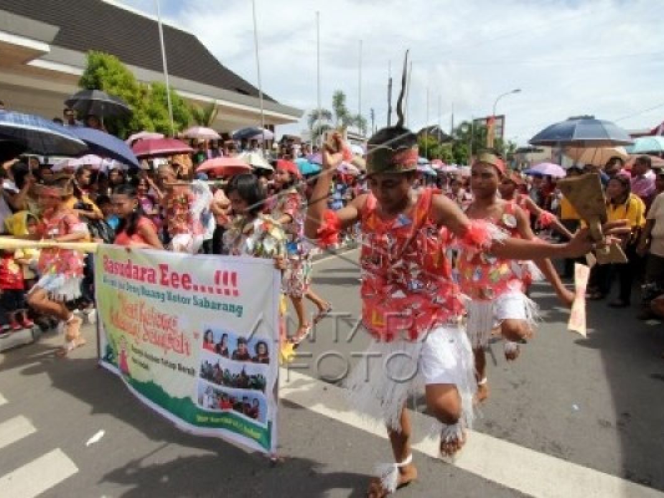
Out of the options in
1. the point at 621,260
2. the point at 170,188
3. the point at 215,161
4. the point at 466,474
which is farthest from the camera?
the point at 215,161

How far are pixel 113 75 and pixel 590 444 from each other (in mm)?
12985

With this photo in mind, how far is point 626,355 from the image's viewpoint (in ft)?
15.1

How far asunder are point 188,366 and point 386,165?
6.34ft

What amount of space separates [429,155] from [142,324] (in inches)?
1577

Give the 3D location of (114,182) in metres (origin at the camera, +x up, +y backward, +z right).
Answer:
(1.23, -8.72, -3.98)

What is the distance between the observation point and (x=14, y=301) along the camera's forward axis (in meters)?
5.66

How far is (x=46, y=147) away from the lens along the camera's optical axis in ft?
17.2

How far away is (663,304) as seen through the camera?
15.5ft

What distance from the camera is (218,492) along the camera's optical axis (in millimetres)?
2648

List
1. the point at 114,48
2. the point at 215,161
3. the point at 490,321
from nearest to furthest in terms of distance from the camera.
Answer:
the point at 490,321
the point at 215,161
the point at 114,48

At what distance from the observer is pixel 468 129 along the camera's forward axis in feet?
179

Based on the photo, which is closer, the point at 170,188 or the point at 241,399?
the point at 241,399

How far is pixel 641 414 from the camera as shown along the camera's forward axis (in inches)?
135

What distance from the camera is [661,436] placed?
10.2ft

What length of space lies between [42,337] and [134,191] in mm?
2450

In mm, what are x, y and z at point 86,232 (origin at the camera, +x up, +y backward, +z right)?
(168, -4855, -2501)

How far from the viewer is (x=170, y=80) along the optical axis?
17.4 metres

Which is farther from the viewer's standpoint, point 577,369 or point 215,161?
point 215,161

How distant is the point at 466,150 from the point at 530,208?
4806 cm

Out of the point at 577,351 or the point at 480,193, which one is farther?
the point at 577,351

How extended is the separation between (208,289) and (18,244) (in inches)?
89.3

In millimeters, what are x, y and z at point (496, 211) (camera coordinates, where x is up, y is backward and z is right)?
(296, -3700, 1321)
